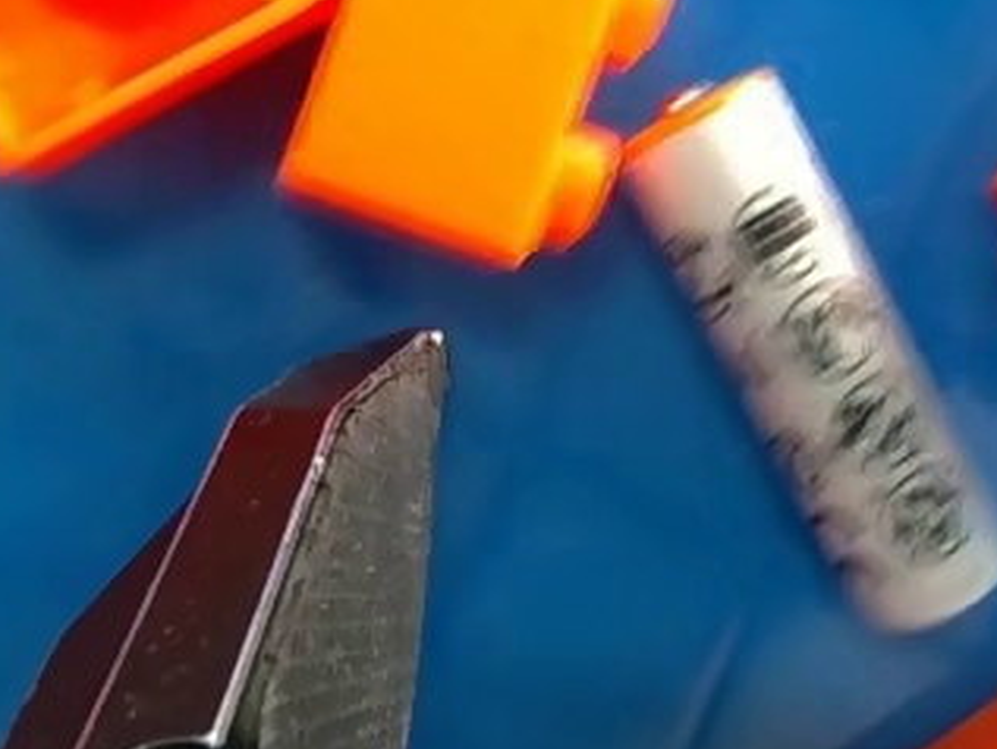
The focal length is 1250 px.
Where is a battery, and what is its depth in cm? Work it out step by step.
Position in the image: (819, 354)
Edge pixels: (684, 99), (958, 613)
Span in pixels = √((958 - 684)² + (613 - 99)²) = 582 px
Real span ≈ 5.2 cm
Depth = focal length × real span / span in pixels = 1250 × 5.2 / 582 = 11.2 cm
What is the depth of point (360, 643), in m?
0.07
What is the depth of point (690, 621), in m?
0.11
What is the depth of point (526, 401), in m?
0.11
